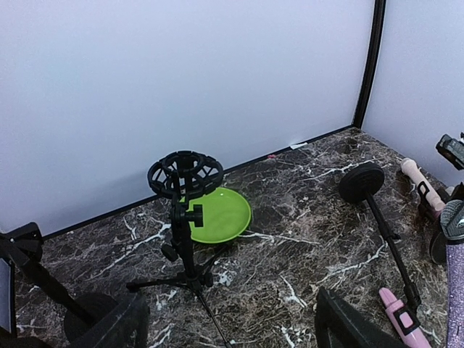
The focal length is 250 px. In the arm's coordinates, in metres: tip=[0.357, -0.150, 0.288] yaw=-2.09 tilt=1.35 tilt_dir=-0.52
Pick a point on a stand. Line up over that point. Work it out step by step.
Stand: pixel (185, 175)
Where the gripper would land: below the image
Offset right in the image: about -0.050 m
Offset up in the image: about 0.195 m
Image right, in the arm's axes = (cos(yaw), sin(yaw)) = (cos(-2.09), sin(-2.09)) = (-0.496, -0.868)
Image up, in the arm's axes = (-sin(yaw), cos(yaw)) = (0.868, -0.496)
Move = offset right * image right + offset up * image up = -0.050 * (-0.496, -0.868) + 0.195 * (0.868, -0.496) = (0.194, -0.053) m
New position = tip + move = (0.357, -0.150) + (0.194, -0.053) = (0.551, -0.203) m
Length of the move = sqrt(0.194^2 + (-0.053)^2) = 0.201 m
Already lined up (within 0.02 m)? 0.201 >= 0.02, so no
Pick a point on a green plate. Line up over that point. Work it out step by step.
Green plate: pixel (226, 209)
Where the gripper would land: below the image
Offset right in the image: about -0.003 m
Offset up in the image: about 0.323 m
Image right, in the arm's axes = (cos(yaw), sin(yaw)) = (cos(-2.09), sin(-2.09)) = (-0.496, -0.868)
Image up, in the arm's axes = (-sin(yaw), cos(yaw)) = (0.868, -0.496)
Move = offset right * image right + offset up * image up = -0.003 * (-0.496, -0.868) + 0.323 * (0.868, -0.496) = (0.282, -0.158) m
New position = tip + move = (0.357, -0.150) + (0.282, -0.158) = (0.639, -0.308) m
Length of the move = sqrt(0.282^2 + (-0.158)^2) = 0.323 m
Already lined up (within 0.02 m)? 0.323 >= 0.02, so no
